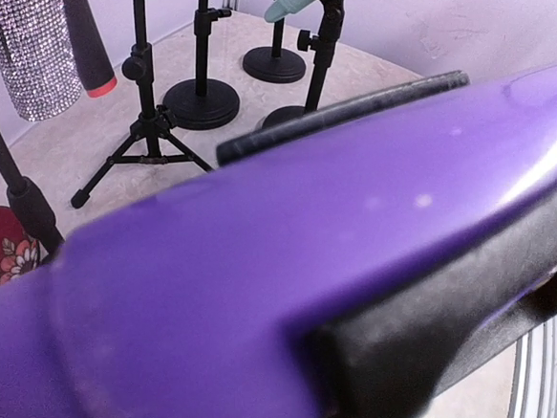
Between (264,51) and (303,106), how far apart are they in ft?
0.57

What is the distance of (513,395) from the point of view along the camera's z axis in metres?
0.27

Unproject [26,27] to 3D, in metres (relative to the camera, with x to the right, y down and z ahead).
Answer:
(-0.100, -0.071, 0.093)

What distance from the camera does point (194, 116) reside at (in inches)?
16.96

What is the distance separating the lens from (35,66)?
108 millimetres

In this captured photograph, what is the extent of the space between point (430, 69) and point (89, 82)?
2.403 ft

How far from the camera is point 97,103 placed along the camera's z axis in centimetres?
44.6

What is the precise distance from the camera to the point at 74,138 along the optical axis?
1.300 ft

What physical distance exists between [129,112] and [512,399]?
608mm

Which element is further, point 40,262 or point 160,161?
point 160,161

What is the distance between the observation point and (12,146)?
1.218 ft

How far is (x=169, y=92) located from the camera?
455 mm

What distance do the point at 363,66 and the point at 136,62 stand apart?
1.651 ft

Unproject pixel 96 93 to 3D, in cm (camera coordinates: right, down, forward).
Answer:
(-16.9, -10.6, 26.9)

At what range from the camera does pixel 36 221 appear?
0.18m

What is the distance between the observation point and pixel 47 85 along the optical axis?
0.390ft

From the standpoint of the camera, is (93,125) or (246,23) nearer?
(93,125)

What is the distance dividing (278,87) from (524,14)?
0.57m

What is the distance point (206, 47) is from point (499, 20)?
0.62 meters

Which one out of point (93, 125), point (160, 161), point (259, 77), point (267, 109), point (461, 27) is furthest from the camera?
point (461, 27)

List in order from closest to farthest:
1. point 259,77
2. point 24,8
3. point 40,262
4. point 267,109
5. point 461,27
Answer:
point 24,8, point 40,262, point 267,109, point 259,77, point 461,27

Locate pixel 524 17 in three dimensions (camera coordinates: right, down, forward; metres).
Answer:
(0.529, -0.408, 0.507)

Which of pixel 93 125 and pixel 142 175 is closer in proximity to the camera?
pixel 142 175
